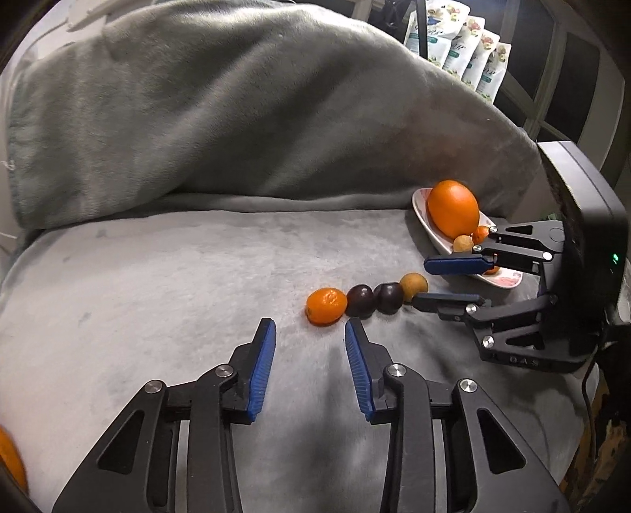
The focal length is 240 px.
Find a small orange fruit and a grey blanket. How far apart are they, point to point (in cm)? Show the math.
Small orange fruit: at (327, 303), depth: about 15.6 cm
Grey blanket: at (251, 105), depth: about 15.7 cm
Difference across the image: about 16.0 cm
Depth difference = 15.7 - 15.6 = 0.1 cm
Straight-line distance = sqrt(difference across the image^2 + depth difference^2) = sqrt(16.0^2 + 0.1^2) = 16.0 cm
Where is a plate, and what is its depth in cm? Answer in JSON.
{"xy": [507, 278], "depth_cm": 21.6}
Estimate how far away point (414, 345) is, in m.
0.164
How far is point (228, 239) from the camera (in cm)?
19.6
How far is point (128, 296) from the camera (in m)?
0.138
